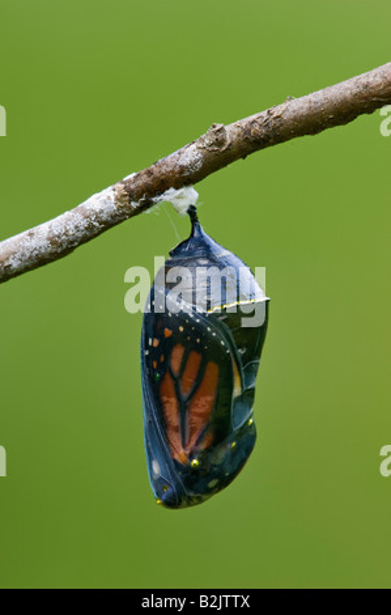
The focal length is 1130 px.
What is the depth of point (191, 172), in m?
0.095
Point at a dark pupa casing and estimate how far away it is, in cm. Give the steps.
Position in the image: (199, 369)
Opposite edges: (188, 505), (194, 215)
Span in the image = √((194 − 188)² + (505 − 215)²) = 290 px
Actual span ≈ 2.7 cm
Depth = focal length × actual span ÷ span in the image = 1130 × 2.7 ÷ 290 = 10.5 cm
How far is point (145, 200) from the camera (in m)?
0.097
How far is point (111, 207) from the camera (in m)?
0.097
